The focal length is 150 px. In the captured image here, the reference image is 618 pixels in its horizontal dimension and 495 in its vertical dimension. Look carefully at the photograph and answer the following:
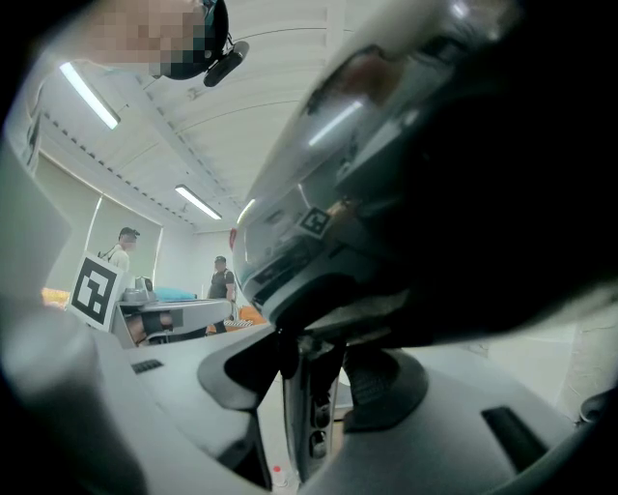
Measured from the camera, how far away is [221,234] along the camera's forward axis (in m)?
3.849

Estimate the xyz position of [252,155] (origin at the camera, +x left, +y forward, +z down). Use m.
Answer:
(0.846, 1.806, -1.369)

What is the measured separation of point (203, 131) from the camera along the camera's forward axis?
1.269 metres

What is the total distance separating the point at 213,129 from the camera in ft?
4.229

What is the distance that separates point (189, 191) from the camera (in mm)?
1864

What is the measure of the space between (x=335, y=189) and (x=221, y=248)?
4.460m

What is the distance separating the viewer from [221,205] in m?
2.936

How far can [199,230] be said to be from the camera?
12.445 ft

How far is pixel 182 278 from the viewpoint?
3.234 meters

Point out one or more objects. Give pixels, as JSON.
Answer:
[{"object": "handle", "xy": [312, 387]}]

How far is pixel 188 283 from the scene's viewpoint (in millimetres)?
3443

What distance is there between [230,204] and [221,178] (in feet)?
2.423

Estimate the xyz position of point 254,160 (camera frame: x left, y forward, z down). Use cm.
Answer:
(85.4, 191.9, -134.3)

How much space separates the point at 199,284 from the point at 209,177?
2971 mm

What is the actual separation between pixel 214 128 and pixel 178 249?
11.472ft
